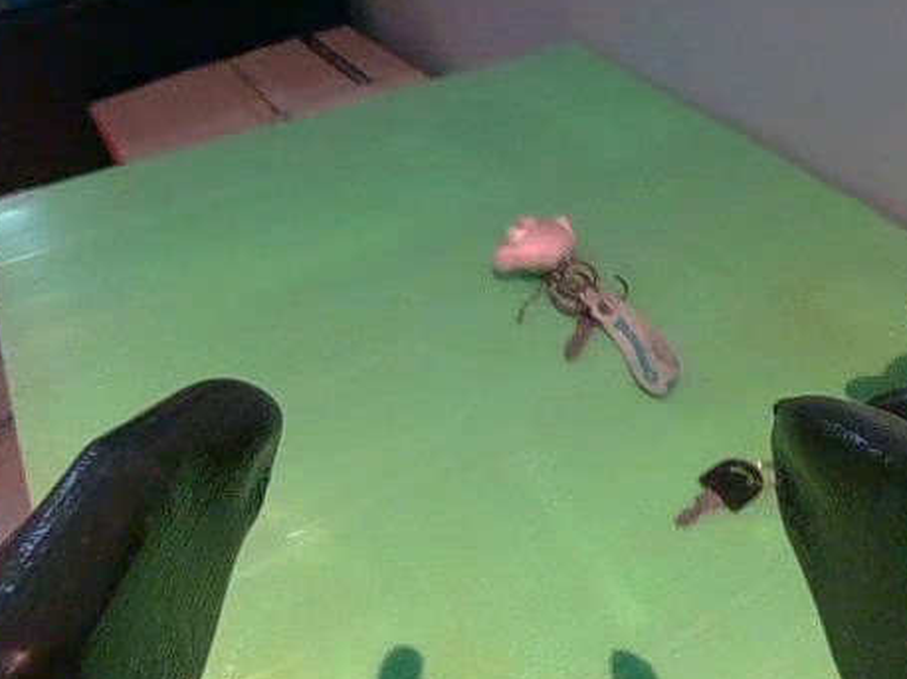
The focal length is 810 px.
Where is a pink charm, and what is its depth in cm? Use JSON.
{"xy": [533, 242], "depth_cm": 41.4}
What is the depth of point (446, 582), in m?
0.296
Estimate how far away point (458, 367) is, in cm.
37.6
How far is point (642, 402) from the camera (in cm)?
35.4
